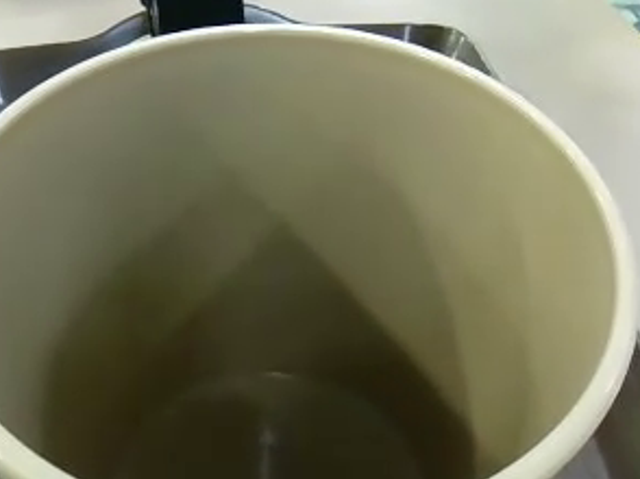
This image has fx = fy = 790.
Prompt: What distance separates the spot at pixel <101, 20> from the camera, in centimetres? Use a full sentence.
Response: The camera is separated from the spot at pixel <101, 20> by 46.7 centimetres.

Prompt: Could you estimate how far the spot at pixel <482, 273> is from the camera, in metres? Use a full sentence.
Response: Along the camera's viewing axis, the spot at pixel <482, 273> is 0.122 metres out.

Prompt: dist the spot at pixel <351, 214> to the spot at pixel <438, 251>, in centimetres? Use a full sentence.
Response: As the crow flies, the spot at pixel <351, 214> to the spot at pixel <438, 251> is 1.7 centimetres.

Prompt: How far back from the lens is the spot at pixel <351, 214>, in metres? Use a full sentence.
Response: The range from the camera to the spot at pixel <351, 214> is 0.135 metres.

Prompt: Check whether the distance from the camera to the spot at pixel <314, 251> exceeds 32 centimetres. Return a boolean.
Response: False

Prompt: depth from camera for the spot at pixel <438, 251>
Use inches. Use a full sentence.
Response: Seen from the camera, the spot at pixel <438, 251> lies at a depth of 5.0 inches.

